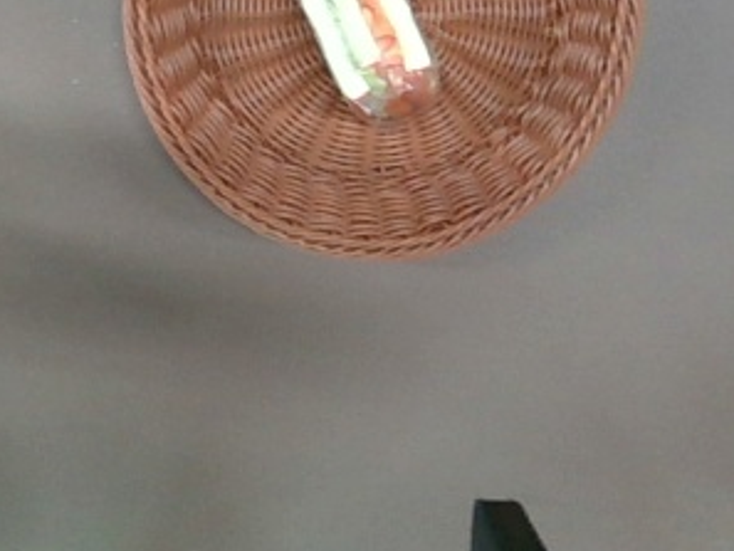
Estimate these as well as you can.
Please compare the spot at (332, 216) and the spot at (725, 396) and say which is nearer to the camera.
The spot at (332, 216).

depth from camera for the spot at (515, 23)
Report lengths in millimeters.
Approx. 586 mm.

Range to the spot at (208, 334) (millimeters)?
Approx. 662 mm.

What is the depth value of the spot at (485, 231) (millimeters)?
Approx. 591 mm.

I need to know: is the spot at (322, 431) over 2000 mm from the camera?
No.

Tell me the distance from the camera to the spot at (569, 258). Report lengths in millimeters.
Approx. 658 mm.

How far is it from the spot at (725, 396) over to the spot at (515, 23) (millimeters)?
Approx. 306 mm.

